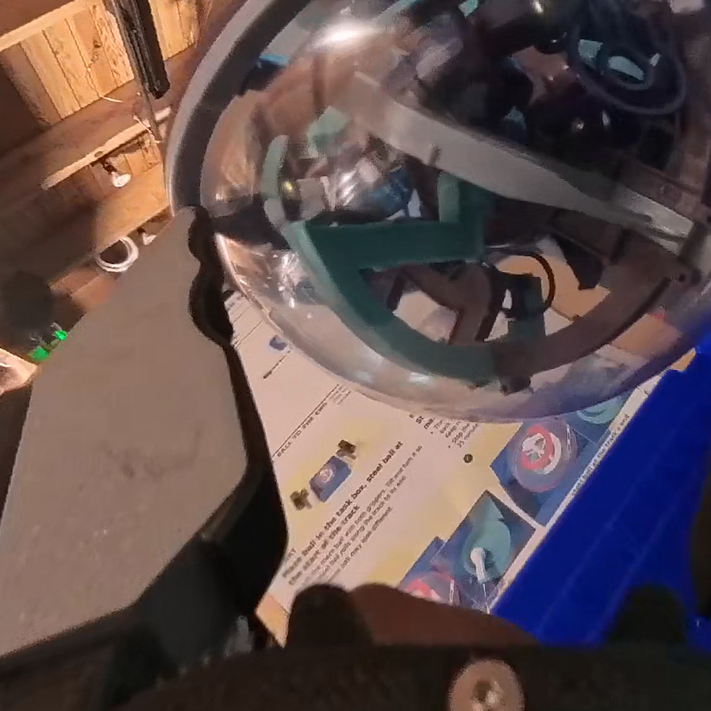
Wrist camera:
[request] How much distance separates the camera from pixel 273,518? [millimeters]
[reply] 83 mm.
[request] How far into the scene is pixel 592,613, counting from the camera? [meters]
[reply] 0.380 m.
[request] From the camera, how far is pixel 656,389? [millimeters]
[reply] 408 mm.
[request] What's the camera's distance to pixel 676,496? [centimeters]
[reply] 39.2 cm.
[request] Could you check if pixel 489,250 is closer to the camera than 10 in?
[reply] Yes.
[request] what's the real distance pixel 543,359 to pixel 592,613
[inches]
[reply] 11.8 in.
